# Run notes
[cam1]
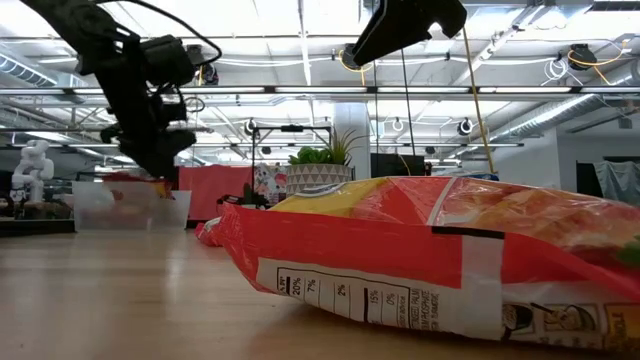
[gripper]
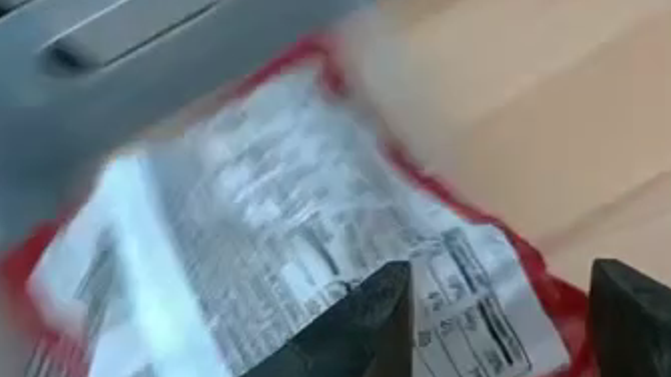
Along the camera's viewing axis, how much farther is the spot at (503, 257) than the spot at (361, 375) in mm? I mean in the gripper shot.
61 millimetres.
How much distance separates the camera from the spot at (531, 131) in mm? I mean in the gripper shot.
210 millimetres.
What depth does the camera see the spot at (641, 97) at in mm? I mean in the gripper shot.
199 millimetres.
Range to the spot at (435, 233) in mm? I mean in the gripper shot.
139 millimetres.
